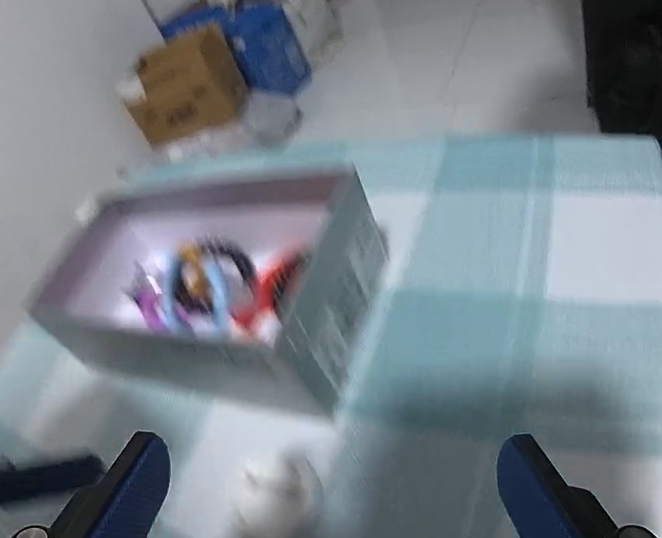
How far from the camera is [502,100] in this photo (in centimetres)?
106.4

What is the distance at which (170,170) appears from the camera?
417 millimetres

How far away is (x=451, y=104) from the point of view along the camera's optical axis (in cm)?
111.5

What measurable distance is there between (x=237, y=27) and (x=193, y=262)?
1.160 m

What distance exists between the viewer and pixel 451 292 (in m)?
0.224

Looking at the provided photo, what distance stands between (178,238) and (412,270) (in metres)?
0.153

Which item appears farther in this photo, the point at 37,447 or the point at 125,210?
the point at 125,210

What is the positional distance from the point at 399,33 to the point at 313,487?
1653 mm

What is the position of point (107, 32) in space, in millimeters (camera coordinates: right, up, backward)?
(-593, 645, -1078)

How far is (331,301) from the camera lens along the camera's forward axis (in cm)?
19.3

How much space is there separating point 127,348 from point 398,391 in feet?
0.419

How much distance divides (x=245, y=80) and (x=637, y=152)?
118.9cm

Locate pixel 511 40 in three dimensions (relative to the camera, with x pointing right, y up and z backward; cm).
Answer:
(54.0, 70.3, -127.4)

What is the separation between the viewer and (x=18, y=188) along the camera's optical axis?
36.56 inches

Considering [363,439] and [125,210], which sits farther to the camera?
[125,210]

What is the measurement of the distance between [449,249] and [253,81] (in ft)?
3.822

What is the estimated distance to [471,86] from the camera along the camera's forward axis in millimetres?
1147

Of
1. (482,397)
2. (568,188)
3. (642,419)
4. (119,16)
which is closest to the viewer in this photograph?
(642,419)

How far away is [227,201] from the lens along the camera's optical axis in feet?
0.848

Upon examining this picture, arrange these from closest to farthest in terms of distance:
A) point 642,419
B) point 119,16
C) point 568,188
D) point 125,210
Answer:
point 642,419
point 568,188
point 125,210
point 119,16

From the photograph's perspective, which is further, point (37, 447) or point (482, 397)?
point (37, 447)

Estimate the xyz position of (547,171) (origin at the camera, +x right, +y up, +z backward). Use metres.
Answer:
(0.126, 0.058, -0.257)

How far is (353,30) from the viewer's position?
168.0cm
